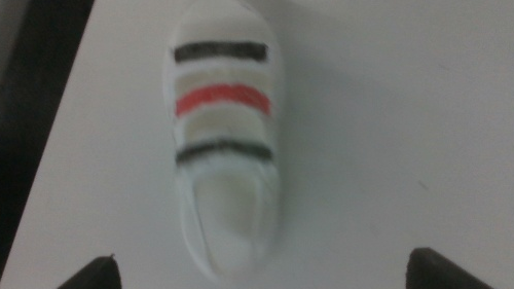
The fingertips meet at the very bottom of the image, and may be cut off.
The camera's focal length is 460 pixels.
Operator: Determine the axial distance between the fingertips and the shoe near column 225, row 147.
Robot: roughly 8.0 cm
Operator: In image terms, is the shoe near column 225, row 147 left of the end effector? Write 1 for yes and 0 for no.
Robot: 1
